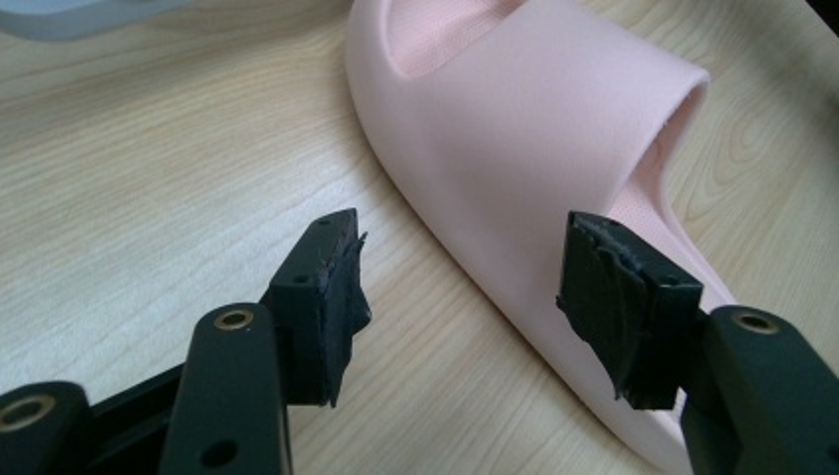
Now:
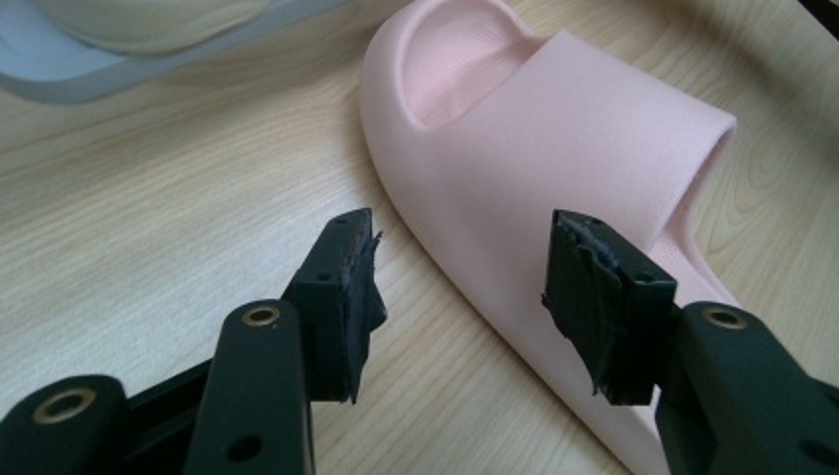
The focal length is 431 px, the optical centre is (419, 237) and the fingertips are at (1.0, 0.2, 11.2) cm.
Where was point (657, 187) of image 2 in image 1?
[627, 132]
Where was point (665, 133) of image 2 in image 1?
[637, 82]
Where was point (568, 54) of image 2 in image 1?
[550, 9]
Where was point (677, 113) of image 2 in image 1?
[649, 65]
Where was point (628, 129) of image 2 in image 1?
[602, 79]
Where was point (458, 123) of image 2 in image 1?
[440, 71]
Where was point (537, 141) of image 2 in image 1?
[515, 90]
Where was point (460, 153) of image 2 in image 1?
[441, 101]
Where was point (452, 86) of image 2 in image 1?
[437, 42]
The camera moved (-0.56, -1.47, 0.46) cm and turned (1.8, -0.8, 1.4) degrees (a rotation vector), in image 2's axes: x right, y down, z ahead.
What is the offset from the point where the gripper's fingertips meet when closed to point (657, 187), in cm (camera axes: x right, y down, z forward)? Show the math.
Same point in image 1: (627, 132)
Lens distortion: small
With the camera's turn undone = (627, 132) rotated by (-1.8, 0.8, -1.4) degrees = (630, 140)
Shift in y = 140 − 187 = -47 px
Pixels from centre = 140 − 237 = -97 px
Depth = (focal length × move down − pixels from centre × move ahead) ÷ shift = (431 × (-1.47) − (-97) × 0.46) ÷ (-47) = (-633.57 − (-44.62)) ÷ (-47) = -588.95 ÷ (-47) = 12.5 cm
Right of the camera = (x − centre x) × depth ÷ focal length = (657 − 419) × 12.5 ÷ 431 = 6.9 cm
Down from the camera = (y − centre y) × depth ÷ focal length = (187 − 237) × 12.5 ÷ 431 = -1.5 cm
From the fingertips = (right, down, depth) − fingertips = (6.9, -1.5, 12.5) − (1.0, 0.2, 11.2) = (5.9, -1.7, 1.3) cm
Between the fingers? no
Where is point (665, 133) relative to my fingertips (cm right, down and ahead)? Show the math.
Same point in image 1: (637, 82)
Lens distortion: small
With the camera's turn undone = (637, 82) rotated by (-1.8, 0.8, -1.4) degrees = (638, 91)
Shift in y = 91 − 133 = -42 px
Pixels from centre = 91 − 237 = -146 px
Depth = (focal length × move down − pixels from centre × move ahead) ÷ shift = (431 × (-1.47) − (-146) × 0.46) ÷ (-42) = (-633.57 − (-67.16)) ÷ (-42) = -566.41 ÷ (-42) = 13.5 cm
Right of the camera = (x − centre x) × depth ÷ focal length = (665 − 419) × 13.5 ÷ 431 = 7.7 cm
Down from the camera = (y − centre y) × depth ÷ focal length = (133 − 237) × 13.5 ÷ 431 = -3.3 cm
From the fingertips = (right, down, depth) − fingertips = (7.7, -3.3, 13.5) − (1.0, 0.2, 11.2) = (6.7, -3.5, 2.3) cm
Between the fingers? no
